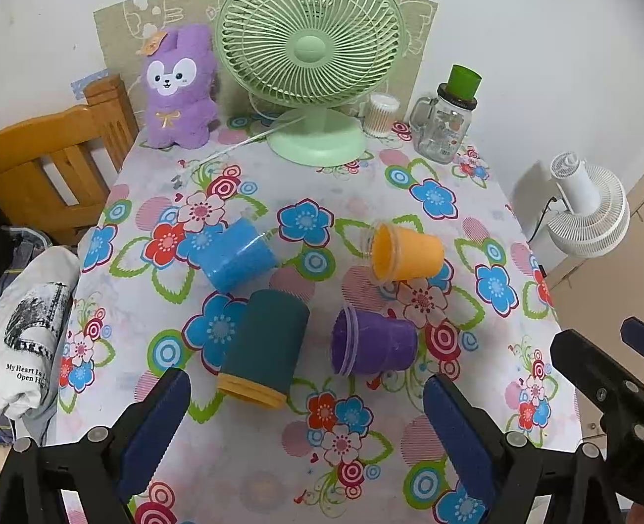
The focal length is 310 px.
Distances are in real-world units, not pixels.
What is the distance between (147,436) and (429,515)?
31.4cm

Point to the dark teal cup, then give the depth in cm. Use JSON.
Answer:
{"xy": [266, 342], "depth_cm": 26.2}

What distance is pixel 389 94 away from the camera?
54.3 centimetres

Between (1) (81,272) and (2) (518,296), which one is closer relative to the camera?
(1) (81,272)

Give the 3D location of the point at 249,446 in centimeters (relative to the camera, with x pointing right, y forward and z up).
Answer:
(-7.0, 25.3, -18.1)

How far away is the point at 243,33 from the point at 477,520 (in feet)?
1.992

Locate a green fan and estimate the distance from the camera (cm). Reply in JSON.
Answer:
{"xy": [310, 55], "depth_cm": 27.8}

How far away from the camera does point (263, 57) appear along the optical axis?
11.26 inches

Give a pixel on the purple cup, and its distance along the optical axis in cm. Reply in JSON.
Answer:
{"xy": [374, 341], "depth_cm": 26.2}

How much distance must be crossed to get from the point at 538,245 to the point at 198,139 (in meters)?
1.341

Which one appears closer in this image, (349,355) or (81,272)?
(349,355)

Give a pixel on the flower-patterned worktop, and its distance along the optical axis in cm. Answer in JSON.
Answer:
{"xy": [282, 476], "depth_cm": 24.1}

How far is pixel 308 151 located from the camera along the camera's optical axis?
471mm

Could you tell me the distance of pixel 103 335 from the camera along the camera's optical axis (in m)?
0.289

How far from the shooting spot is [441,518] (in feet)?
0.728

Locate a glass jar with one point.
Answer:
(443, 127)

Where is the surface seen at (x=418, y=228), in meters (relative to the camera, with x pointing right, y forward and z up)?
(0.140, 0.428, 0.050)

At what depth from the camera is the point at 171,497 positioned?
0.209m

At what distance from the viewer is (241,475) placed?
23.6cm

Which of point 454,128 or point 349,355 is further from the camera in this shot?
point 454,128

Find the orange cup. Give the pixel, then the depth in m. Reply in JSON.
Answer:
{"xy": [406, 251], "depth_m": 0.324}

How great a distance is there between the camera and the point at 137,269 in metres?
0.342

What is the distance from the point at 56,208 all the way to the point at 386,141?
850 millimetres
